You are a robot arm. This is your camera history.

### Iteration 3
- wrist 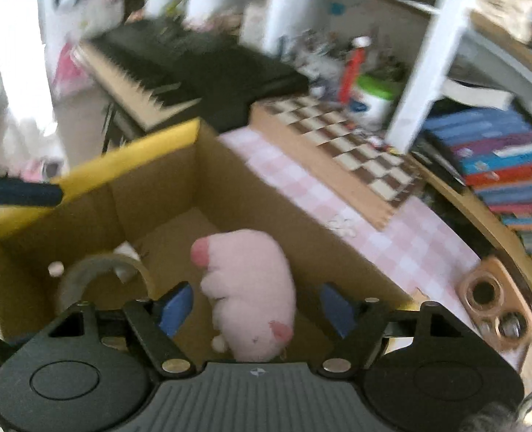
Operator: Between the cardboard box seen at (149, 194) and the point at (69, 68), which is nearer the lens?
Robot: the cardboard box seen at (149, 194)
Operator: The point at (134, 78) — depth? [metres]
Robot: about 0.509 m
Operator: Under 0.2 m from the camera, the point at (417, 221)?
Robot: no

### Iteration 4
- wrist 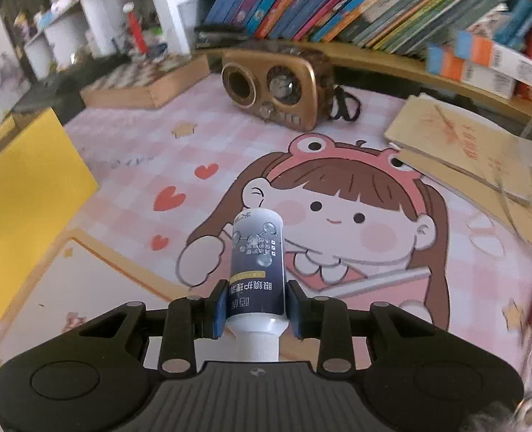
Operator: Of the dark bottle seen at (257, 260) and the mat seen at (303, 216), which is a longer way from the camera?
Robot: the mat
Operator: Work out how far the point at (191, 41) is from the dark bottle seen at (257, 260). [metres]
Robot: about 0.518 m
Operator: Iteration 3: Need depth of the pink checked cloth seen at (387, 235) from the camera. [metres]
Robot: about 0.347 m
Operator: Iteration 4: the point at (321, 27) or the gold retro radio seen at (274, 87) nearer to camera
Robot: the gold retro radio seen at (274, 87)
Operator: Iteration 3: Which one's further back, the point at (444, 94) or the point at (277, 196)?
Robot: the point at (444, 94)
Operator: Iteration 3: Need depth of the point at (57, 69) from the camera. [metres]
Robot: about 1.489 m
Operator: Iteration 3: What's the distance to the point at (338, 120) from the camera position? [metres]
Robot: about 0.437 m
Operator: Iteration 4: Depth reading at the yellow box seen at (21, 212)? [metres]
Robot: about 0.192 m
